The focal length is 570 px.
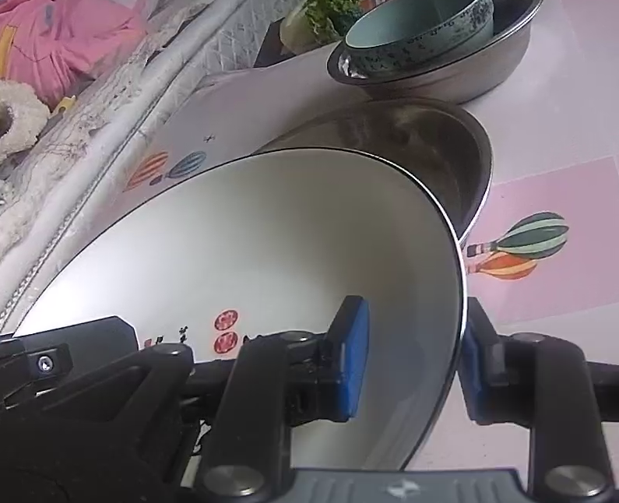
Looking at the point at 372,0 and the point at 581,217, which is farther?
the point at 372,0

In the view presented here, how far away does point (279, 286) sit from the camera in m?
0.206

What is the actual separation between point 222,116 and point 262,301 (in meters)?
0.421

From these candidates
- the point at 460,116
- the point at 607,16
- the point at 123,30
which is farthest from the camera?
the point at 123,30

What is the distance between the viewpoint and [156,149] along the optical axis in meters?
0.618

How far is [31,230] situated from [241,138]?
261 mm

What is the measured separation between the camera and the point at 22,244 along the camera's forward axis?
1.869 ft

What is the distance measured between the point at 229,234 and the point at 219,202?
0.53 inches

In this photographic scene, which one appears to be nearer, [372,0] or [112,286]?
[112,286]

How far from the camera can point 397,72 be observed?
0.376m

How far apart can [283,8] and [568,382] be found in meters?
1.443

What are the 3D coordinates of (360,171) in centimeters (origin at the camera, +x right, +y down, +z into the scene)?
(1.6, -2.6, 18.6)

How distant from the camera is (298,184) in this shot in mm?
207

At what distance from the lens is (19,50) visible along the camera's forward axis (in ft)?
2.729

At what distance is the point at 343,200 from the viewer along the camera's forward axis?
19.2 cm

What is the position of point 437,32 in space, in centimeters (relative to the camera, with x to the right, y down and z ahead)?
(8.2, -14.3, 35.7)

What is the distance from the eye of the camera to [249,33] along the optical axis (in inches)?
46.07

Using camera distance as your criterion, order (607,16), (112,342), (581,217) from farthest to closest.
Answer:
1. (607,16)
2. (581,217)
3. (112,342)

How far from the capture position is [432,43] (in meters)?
0.361

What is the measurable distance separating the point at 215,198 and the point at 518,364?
155 mm

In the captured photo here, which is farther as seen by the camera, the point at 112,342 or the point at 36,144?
the point at 36,144

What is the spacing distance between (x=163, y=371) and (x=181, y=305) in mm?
132

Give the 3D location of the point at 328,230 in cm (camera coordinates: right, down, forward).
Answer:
(0.7, -0.7, 19.7)
